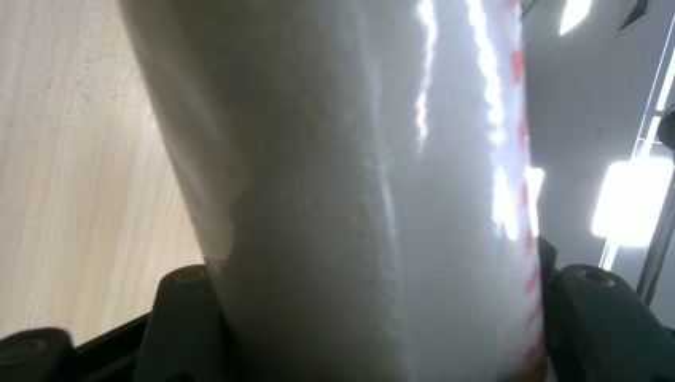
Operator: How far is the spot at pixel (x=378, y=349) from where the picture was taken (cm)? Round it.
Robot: 6
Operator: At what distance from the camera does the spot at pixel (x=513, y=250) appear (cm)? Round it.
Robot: 6
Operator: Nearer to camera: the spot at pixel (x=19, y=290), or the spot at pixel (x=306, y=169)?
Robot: spot at pixel (x=306, y=169)
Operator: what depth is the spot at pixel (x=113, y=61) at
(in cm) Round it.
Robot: 19
